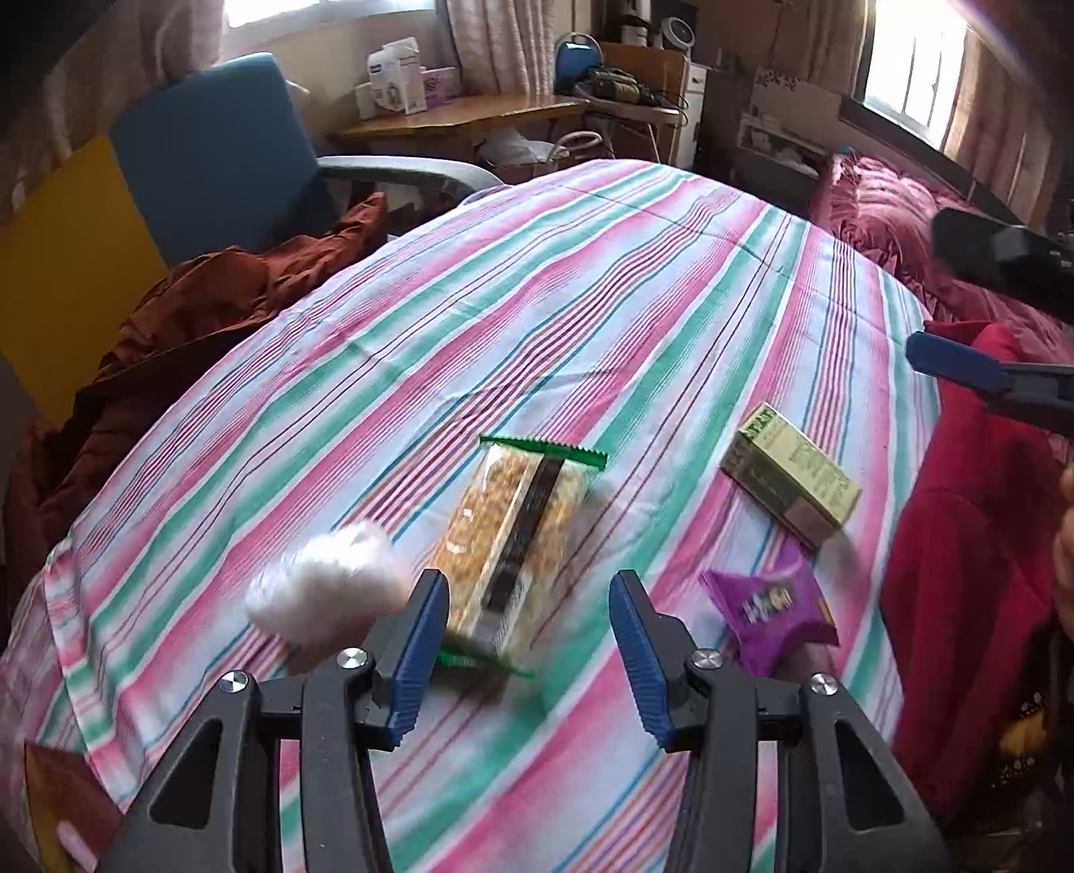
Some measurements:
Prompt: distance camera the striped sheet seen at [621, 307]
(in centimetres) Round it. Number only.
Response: 28

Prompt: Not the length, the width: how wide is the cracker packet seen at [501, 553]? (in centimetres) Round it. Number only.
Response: 5

